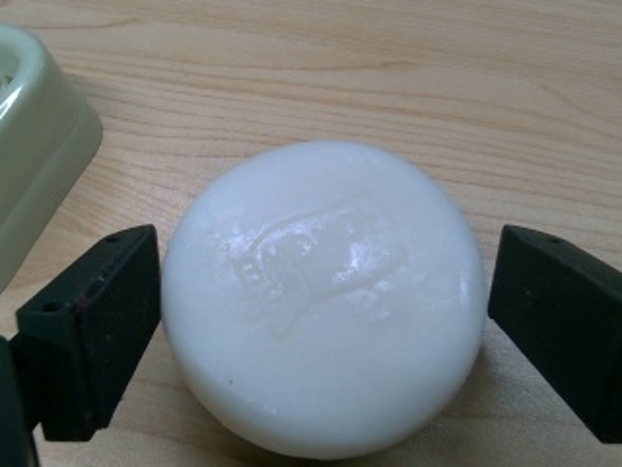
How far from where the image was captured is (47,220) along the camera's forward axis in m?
0.125

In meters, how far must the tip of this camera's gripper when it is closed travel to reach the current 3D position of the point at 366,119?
0.058

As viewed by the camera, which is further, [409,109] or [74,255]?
[409,109]

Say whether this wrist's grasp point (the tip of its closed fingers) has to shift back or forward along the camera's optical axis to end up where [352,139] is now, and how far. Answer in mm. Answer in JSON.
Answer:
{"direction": "forward", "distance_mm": 27}

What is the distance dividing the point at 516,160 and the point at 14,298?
15.5cm

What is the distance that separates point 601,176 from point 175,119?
5.40 inches

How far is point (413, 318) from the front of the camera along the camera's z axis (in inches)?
2.95

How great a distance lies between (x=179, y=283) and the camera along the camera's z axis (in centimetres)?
8.0

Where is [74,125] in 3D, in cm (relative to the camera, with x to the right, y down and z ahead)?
(-7.3, -3.3, 12.7)

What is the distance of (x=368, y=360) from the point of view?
0.072 meters

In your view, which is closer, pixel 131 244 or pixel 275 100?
pixel 131 244

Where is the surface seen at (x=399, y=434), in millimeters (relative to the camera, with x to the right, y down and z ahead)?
(15, 34, 73)

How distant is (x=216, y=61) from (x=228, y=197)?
0.303 ft

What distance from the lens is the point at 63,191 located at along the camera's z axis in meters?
0.128

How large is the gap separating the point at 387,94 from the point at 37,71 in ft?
0.354

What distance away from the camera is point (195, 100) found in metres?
0.149

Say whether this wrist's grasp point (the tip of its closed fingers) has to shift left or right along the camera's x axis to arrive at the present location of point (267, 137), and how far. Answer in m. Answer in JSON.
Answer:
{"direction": "left", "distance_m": 0.018}

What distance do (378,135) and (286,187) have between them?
0.063 metres

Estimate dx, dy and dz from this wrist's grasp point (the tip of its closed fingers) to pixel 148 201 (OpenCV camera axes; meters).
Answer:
(-0.054, -0.019, 0.017)

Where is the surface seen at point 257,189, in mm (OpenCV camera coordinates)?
(-11, -9, 88)

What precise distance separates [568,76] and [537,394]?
11.0cm

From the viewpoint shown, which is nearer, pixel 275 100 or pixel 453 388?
pixel 453 388

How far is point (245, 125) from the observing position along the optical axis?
0.143 meters

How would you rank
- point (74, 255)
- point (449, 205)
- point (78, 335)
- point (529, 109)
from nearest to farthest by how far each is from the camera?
point (78, 335) < point (449, 205) < point (74, 255) < point (529, 109)

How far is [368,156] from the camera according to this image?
0.302 feet

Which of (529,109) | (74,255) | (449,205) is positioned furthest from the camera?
(529,109)

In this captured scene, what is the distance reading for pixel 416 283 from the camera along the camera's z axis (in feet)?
0.254
